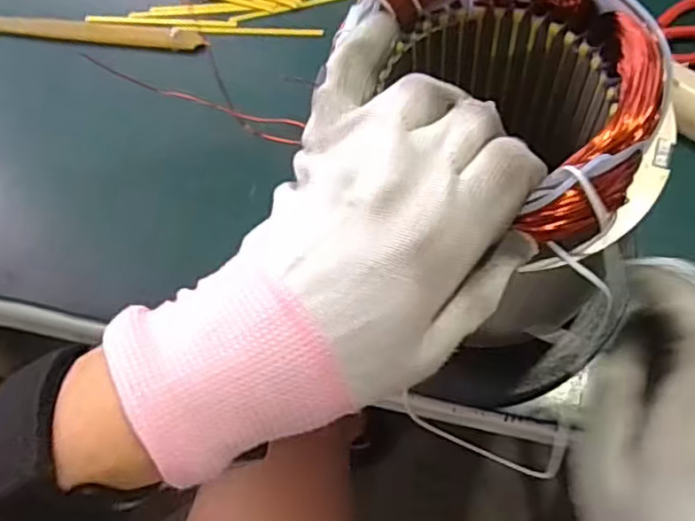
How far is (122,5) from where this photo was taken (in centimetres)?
50.9

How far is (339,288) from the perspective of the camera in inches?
7.81

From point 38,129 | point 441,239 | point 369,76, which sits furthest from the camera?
point 38,129

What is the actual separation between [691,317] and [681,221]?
0.202 meters

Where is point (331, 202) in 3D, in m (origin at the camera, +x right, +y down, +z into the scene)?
(-0.004, -0.019, 0.208)

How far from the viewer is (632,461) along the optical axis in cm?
24.2

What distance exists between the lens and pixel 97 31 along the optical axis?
1.634 feet

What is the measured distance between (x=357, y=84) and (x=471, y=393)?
0.701 feet

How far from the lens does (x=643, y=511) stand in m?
0.238

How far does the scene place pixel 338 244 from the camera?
202mm

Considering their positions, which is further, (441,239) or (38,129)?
(38,129)

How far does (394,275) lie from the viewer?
0.197 metres

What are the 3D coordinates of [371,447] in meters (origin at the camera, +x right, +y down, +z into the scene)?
(0.044, 0.286, 1.052)

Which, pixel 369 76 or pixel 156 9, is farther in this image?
pixel 156 9

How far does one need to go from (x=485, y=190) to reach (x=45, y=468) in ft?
0.477

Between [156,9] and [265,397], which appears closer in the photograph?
[265,397]

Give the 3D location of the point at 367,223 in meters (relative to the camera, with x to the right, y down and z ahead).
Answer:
(0.007, -0.012, 0.201)

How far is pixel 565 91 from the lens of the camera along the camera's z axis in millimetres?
310

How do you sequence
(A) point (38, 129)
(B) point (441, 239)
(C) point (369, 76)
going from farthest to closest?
(A) point (38, 129) → (C) point (369, 76) → (B) point (441, 239)

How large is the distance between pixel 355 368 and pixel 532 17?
0.191 metres

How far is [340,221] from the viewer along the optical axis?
0.672ft

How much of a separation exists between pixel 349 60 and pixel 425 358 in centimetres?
10.6

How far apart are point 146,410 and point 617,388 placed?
0.172m
